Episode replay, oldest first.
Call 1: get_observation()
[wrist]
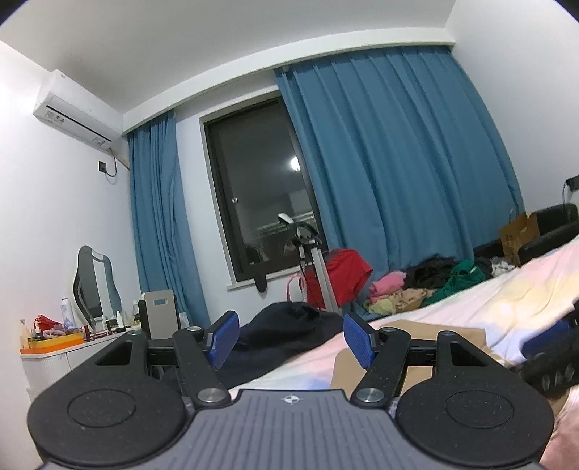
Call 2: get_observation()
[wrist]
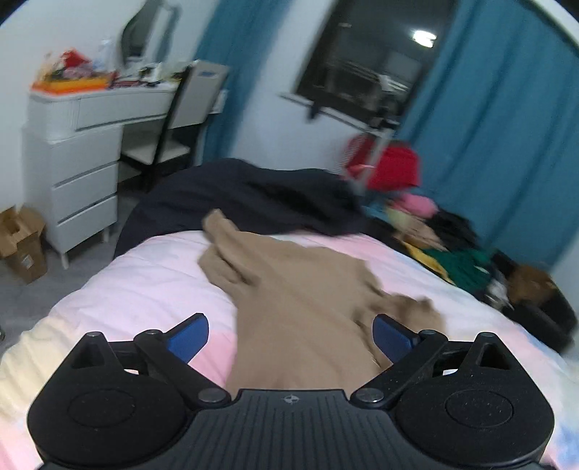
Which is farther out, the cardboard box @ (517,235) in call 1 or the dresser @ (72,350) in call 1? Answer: I'd go with the cardboard box.
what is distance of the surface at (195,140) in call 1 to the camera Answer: Its depth is about 7 ft.
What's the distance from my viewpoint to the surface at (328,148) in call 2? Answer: It's roughly 6 ft from the lens.
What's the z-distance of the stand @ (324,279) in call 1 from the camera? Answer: Its depth is about 4 ft.
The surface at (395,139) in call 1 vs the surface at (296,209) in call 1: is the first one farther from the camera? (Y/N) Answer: N.
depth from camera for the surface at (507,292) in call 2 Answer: Its depth is about 5 ft.
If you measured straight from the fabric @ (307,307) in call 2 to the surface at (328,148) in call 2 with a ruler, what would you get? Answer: Estimated: 5 ft.
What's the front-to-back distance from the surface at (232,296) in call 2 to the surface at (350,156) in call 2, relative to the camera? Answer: About 3 ft.
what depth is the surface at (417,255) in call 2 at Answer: Close to 4 ft.
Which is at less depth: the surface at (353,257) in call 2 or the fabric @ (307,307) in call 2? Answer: I'd say the fabric @ (307,307) in call 2.
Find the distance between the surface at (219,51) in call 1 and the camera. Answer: The surface at (219,51) in call 1 sits about 6 ft away.
